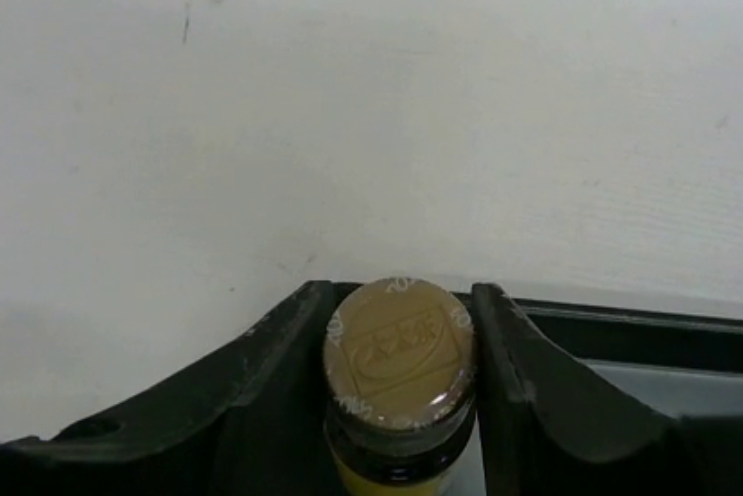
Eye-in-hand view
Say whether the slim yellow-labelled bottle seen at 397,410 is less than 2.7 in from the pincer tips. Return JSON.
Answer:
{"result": true}
